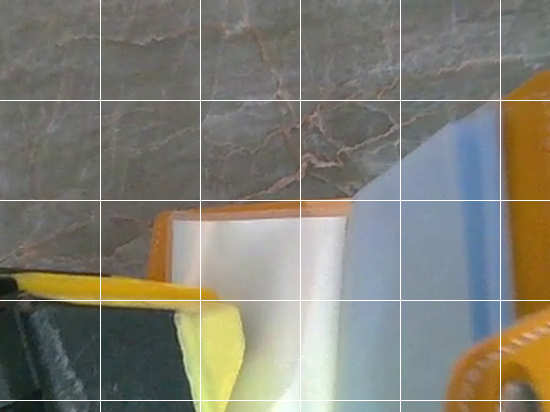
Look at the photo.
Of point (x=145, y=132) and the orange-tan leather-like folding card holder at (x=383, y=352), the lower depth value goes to the orange-tan leather-like folding card holder at (x=383, y=352).
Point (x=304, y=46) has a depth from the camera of 23.0cm.
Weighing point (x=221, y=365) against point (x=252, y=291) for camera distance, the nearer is point (x=221, y=365).
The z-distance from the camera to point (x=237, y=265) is 20.1cm.
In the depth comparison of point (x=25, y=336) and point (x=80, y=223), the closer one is point (x=25, y=336).
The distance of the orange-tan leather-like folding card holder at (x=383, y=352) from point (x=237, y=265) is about 6.1cm.
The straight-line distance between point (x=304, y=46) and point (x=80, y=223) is 10.8cm.
